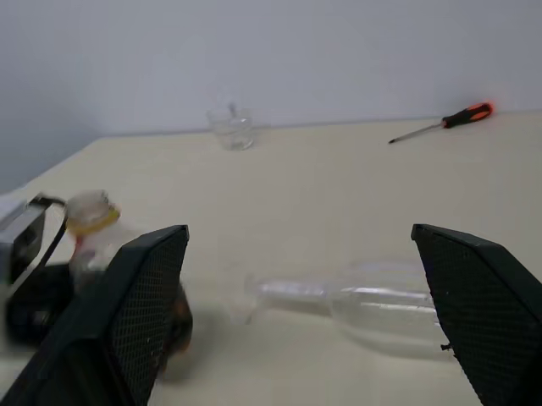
Now find how far point 406,364 is from point 250,134. Use cm. A rough figure will do.
Answer: ~50 centimetres
what depth is point 250,134 at
Use cm. A rough figure will do.
Answer: ~65 centimetres
Taking depth into account, what's the distance between point 428,231 and point 439,302? Use cm. A rough figure will do.
Answer: ~2 centimetres
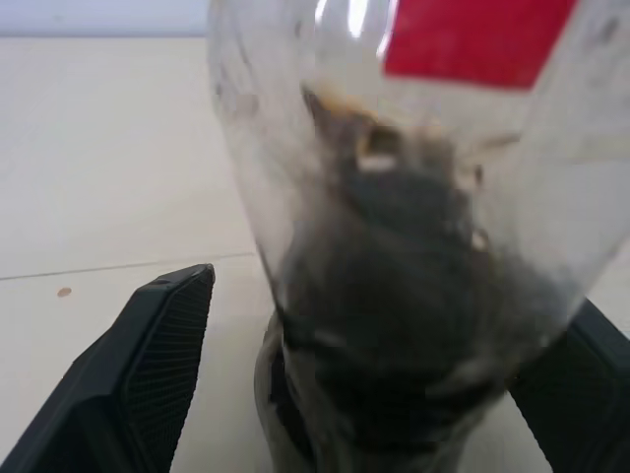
what depth is point 115,353 at
Use cm. A rough figure will do.
Answer: ~6 centimetres
Taking depth into account, what's the distance between point 69,280 and point 115,353? Use cm. A rough figure will do.
Answer: ~11 centimetres
